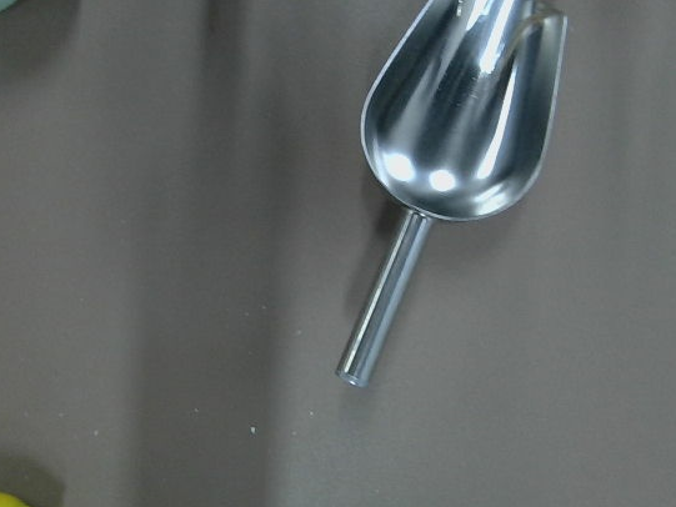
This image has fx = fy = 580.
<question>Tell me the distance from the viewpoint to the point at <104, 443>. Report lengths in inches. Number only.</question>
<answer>14.1</answer>
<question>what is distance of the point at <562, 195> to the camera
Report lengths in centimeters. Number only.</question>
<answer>34.1</answer>
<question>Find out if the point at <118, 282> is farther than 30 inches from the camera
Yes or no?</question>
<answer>No.</answer>
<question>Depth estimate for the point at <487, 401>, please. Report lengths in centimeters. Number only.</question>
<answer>35.0</answer>
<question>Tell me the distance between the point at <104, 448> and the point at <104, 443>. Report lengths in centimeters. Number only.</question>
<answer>0.3</answer>
